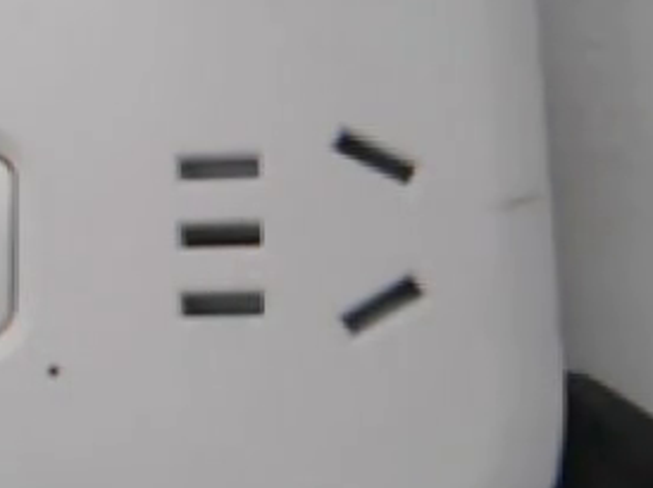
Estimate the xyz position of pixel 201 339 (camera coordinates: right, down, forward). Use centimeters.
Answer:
(-1.0, 0.8, 9.4)

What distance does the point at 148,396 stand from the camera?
0.093 meters

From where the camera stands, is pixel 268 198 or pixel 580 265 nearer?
pixel 268 198

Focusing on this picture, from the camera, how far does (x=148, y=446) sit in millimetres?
92

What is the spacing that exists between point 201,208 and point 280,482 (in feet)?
0.075

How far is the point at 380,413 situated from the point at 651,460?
0.072 ft

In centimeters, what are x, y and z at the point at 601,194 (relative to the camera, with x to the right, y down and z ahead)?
(3.0, -0.6, 13.8)

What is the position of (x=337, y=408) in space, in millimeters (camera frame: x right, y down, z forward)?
(1, 13, 94)

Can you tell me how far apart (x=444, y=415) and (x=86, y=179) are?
0.034 m

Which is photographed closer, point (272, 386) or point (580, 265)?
point (272, 386)

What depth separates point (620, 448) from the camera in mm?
102

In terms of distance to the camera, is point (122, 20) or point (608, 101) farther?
point (608, 101)

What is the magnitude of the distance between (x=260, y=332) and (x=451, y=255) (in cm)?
1.7

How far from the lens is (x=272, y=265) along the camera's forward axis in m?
0.095

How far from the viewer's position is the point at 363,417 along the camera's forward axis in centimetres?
9.4

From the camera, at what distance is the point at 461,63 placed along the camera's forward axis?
0.100m

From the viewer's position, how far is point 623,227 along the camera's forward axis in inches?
5.40

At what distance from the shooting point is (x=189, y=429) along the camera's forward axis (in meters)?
0.093

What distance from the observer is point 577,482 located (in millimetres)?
108
